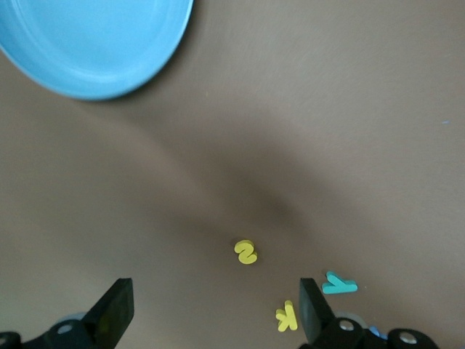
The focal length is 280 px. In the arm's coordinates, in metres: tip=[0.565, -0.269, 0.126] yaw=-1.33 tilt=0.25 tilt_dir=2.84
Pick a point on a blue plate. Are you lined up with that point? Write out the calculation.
Blue plate: at (84, 49)
Going straight down, the gripper lands at: (240, 201)
Error right in the picture ≈ -0.142 m
Error up in the picture ≈ 0.147 m
Picture right, in the arm's axes = (cos(yaw), sin(yaw)) = (cos(-1.33), sin(-1.33)) = (0.238, -0.971)
Picture up, in the arm's axes = (-sin(yaw), cos(yaw)) = (0.971, 0.238)
Move = error right × picture right + error up × picture up = -0.142 × (0.238, -0.971) + 0.147 × (0.971, 0.238) = (0.109, 0.173) m
Goal = tip + move = (0.565, -0.269) + (0.109, 0.173) = (0.674, -0.096) m
Length of the move = √(0.109² + 0.173²) = 0.204 m
Lined up (within 0.02 m)? 0.204 ≥ 0.02, so no
